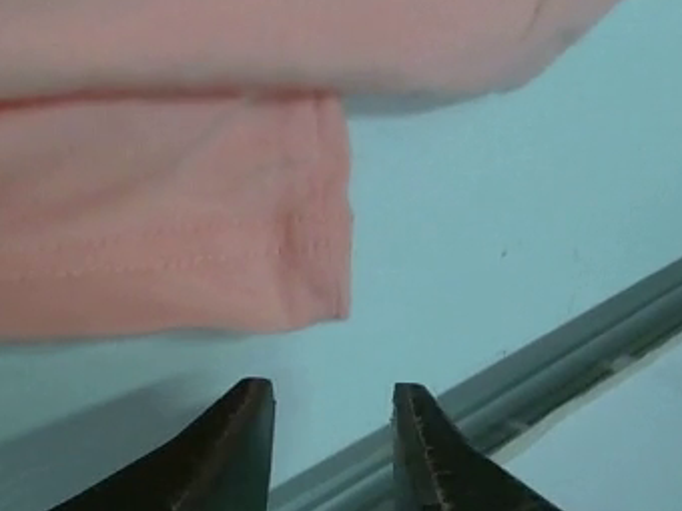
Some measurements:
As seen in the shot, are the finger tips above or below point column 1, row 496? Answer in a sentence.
In the shot, the finger tips are above point column 1, row 496.
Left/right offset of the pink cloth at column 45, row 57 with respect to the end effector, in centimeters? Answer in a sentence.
The arm's lateral step to align the jaws with the pink cloth at column 45, row 57 is 4.8 centimeters left.
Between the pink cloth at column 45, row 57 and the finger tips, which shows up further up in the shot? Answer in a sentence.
In the shot, the pink cloth at column 45, row 57 appears further up.
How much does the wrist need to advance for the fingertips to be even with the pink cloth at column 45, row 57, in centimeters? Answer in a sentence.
Counting only the direction the gripper points, the pink cloth at column 45, row 57 is ahead of the jaw tips by 3.6 centimeters.
